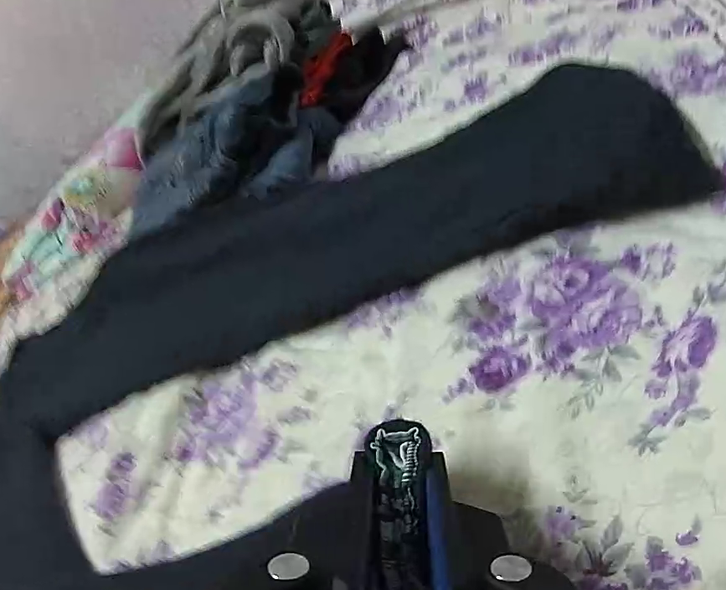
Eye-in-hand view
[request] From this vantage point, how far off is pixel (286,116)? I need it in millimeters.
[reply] ~391 mm
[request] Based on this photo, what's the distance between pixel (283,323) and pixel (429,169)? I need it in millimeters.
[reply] ~110 mm
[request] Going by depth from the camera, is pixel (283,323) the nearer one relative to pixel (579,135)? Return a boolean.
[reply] false
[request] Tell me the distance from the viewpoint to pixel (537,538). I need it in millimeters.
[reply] ~110 mm
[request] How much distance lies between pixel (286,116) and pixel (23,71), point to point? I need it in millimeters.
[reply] ~1002 mm
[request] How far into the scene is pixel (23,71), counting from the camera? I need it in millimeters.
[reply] ~939 mm
